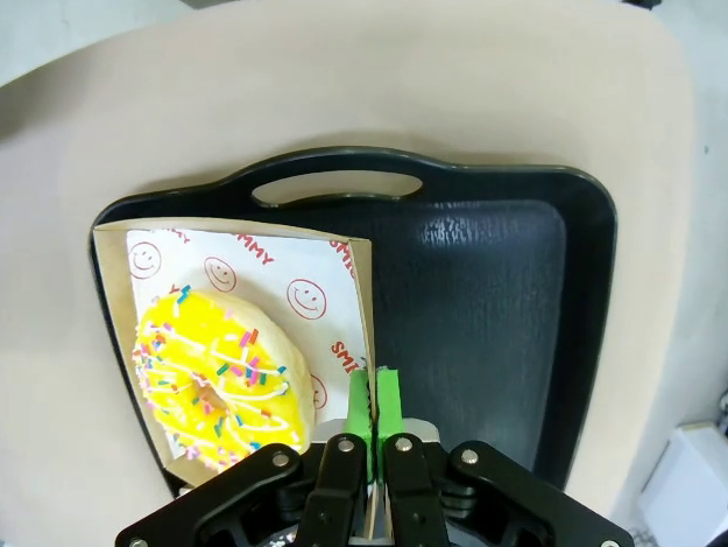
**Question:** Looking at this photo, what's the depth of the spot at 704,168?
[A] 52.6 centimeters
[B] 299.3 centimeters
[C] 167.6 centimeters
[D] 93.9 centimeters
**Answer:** [D] 93.9 centimeters

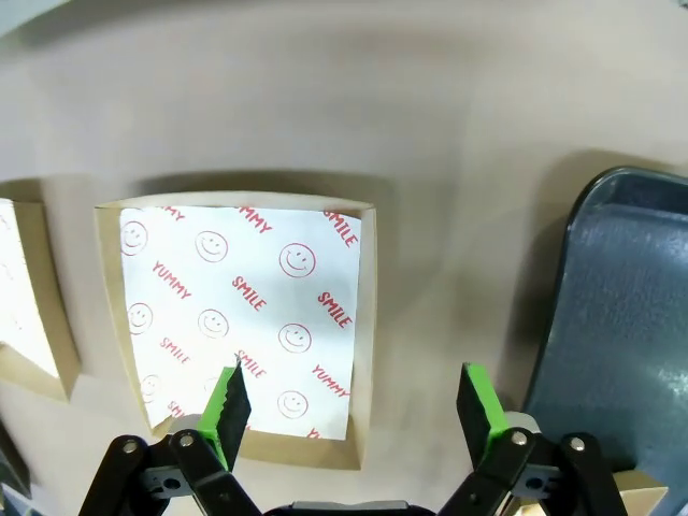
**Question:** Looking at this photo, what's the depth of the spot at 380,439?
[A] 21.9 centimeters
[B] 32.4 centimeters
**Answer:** [A] 21.9 centimeters

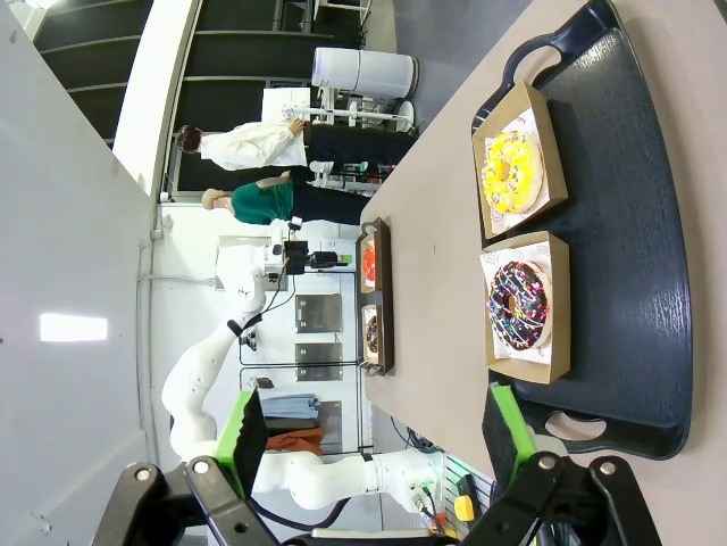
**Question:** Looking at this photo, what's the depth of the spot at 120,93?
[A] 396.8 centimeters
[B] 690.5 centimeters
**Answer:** [A] 396.8 centimeters

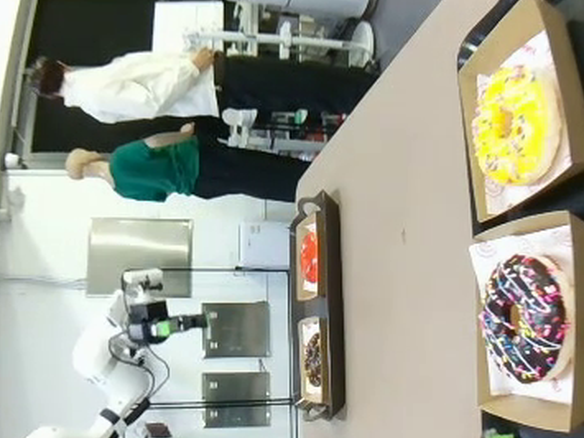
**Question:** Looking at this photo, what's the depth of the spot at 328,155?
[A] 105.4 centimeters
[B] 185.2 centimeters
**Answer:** [A] 105.4 centimeters

